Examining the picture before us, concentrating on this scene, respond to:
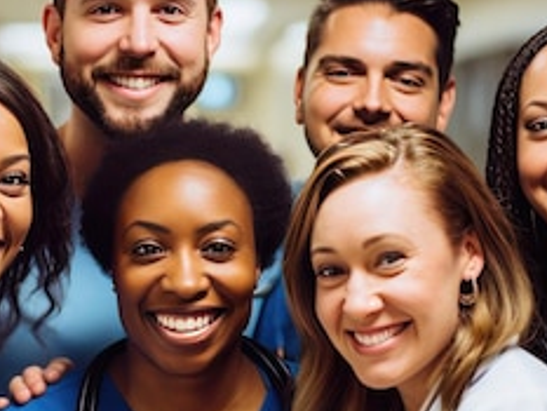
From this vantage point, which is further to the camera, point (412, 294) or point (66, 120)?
point (66, 120)

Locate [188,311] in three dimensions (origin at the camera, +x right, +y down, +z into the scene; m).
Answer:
(-0.09, 0.12, 1.21)

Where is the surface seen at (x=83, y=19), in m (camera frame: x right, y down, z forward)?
(-0.28, -0.27, 1.60)

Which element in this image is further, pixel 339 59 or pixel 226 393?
pixel 339 59

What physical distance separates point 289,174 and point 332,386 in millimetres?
335

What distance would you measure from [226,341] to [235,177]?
0.19m

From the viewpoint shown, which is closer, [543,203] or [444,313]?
[444,313]

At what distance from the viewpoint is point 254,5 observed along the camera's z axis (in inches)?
328

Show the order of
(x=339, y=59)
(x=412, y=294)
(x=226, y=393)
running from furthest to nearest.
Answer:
(x=339, y=59) > (x=226, y=393) > (x=412, y=294)

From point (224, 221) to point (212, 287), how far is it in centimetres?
8

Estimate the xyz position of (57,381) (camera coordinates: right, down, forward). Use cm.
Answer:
(-26, 21, 128)

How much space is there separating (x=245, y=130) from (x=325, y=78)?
0.27 meters

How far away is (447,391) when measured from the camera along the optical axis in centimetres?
107

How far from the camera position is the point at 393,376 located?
1094mm

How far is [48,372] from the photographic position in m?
1.29

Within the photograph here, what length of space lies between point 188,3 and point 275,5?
6.59 m

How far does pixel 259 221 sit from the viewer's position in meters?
1.28

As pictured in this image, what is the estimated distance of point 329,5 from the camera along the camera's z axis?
165 cm

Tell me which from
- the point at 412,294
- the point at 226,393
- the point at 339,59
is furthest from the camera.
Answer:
the point at 339,59

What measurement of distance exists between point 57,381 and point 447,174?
52cm

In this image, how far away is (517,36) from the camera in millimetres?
5944

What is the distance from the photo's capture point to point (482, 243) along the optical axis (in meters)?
1.13

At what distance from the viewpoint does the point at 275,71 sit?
13711mm
